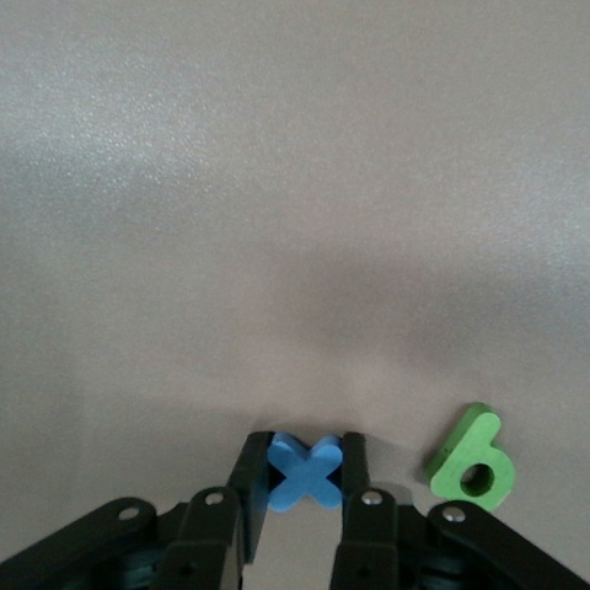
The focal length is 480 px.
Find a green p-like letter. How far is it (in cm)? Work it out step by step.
Pixel: (471, 470)
Opposite edges: (446, 439), (512, 486)
Size in pixels = √((512 - 446)² + (486 - 439)²) = 81 px
True size ≈ 2.5 cm
Depth = focal length × true size / size in pixels = 480 × 2.5 / 81 = 14.8 cm
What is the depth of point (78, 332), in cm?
15.0
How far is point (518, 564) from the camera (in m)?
0.093
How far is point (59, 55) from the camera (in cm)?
13.7
